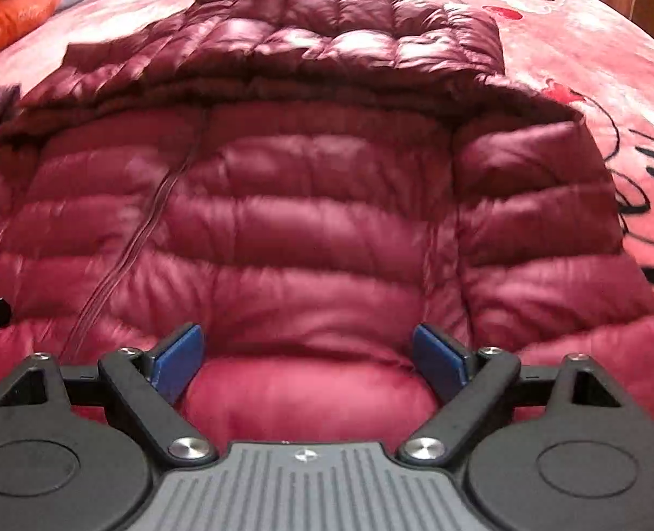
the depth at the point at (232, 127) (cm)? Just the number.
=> 21
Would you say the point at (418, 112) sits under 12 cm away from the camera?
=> Nope.
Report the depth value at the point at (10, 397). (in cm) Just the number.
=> 7
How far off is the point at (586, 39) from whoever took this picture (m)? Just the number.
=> 0.32
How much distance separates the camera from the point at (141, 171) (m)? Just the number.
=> 0.20
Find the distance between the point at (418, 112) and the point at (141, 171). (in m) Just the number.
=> 0.15
